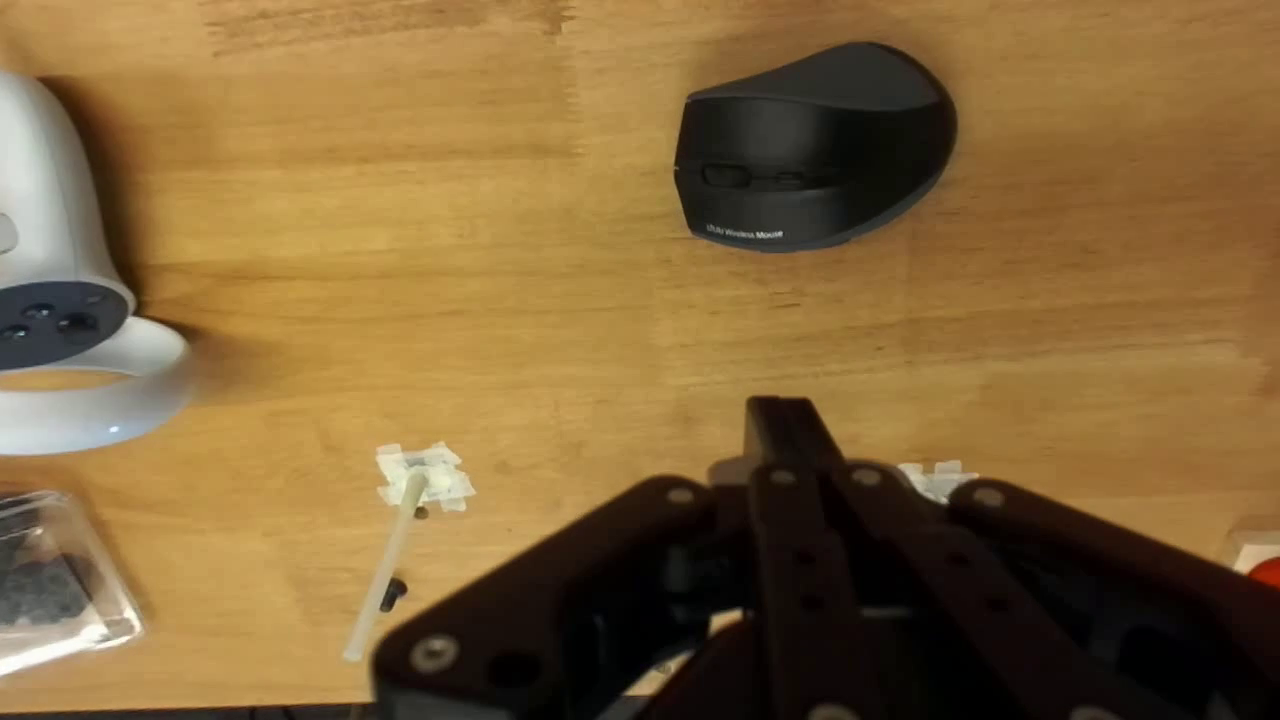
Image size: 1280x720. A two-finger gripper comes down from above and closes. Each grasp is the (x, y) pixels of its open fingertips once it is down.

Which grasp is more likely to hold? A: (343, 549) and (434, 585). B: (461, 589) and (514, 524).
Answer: A

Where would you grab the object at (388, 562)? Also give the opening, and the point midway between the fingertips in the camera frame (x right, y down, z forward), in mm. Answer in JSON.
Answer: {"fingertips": [[350, 568], [419, 567]], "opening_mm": 31, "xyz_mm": [-113, 90, 325]}

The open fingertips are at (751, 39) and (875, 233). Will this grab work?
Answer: Yes

